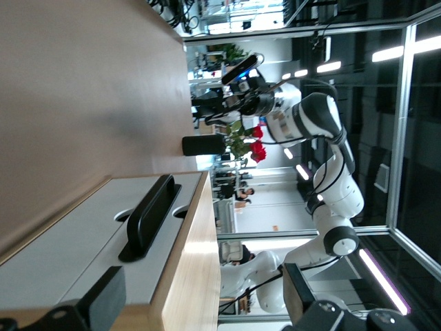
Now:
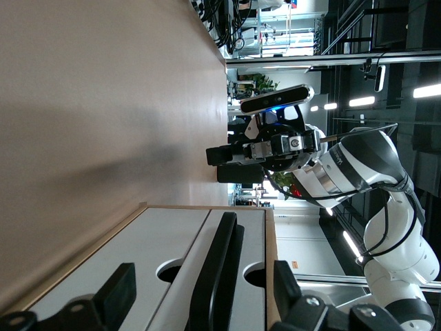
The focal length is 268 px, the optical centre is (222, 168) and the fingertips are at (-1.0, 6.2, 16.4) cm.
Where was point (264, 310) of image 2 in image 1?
[179, 229]
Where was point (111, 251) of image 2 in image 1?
[82, 209]
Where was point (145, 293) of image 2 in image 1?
[105, 228]
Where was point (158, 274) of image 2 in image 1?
[116, 219]
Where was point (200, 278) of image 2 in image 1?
[134, 211]
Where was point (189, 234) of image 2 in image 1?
[142, 193]
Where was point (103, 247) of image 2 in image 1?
[76, 207]
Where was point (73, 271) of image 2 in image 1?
[54, 224]
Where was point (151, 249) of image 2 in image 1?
[112, 204]
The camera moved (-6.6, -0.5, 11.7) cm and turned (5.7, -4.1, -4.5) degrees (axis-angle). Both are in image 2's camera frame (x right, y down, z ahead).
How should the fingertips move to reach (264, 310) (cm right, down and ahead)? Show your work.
Same point in image 1: (179, 229)
Lens distortion: small
Without the rotation = (179, 229) rotated by (-5.7, 4.1, 4.5) degrees = (192, 254)
Shift in x = 192 - 264 = -72 px
Pixels from centre = 192 - 222 = -30 px
Depth = (focal length · move right - pixels from centre · move ahead) / shift = (268 · (-6.6) - (-30) · 11.7) / (-72) = (-1768.8 - (-351)) / (-72) = -1417.8 / (-72) = 19.7 cm
Right of the camera = (x - centre x) · depth / focal length = (264 - 222) · 19.7 / 268 = 3.1 cm
Down from the camera = (y - centre y) · depth / focal length = (310 - 168) · 19.7 / 268 = 10.4 cm
From the fingertips = (right, down, depth) - fingertips = (3.1, 10.4, 19.7) - (-1.0, 6.2, 16.4) = (4.1, 4.2, 3.3) cm
Between the fingers? no
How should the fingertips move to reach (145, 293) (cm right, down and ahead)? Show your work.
Same point in image 1: (105, 228)
Lens distortion: small
Without the rotation = (105, 228) rotated by (-5.7, 4.1, 4.5) degrees = (119, 246)
Shift in y = 246 - 293 = -47 px
Pixels from centre = 246 - 168 = 78 px
Depth = (focal length · move down - pixels from centre · move ahead) / shift = (268 · (-0.5) - 78 · 11.7) / (-47) = (-134 - 912.6) / (-47) = -1046.6 / (-47) = 22.3 cm
Right of the camera = (x - centre x) · depth / focal length = (145 - 222) · 22.3 / 268 = -6.4 cm
Down from the camera = (y - centre y) · depth / focal length = (293 - 168) · 22.3 / 268 = 10.4 cm
From the fingertips = (right, down, depth) - fingertips = (-6.4, 10.4, 22.3) - (-1.0, 6.2, 16.4) = (-5.4, 4.2, 5.9) cm
Between the fingers? no
